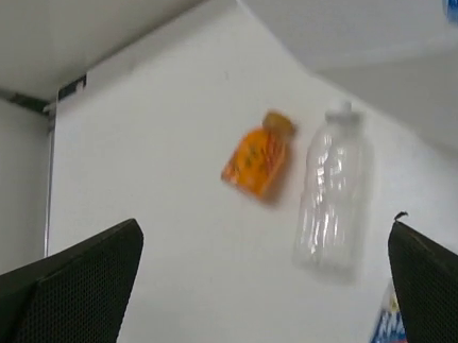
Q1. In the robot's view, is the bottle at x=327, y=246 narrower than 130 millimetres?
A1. yes

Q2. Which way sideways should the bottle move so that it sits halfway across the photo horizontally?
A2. left

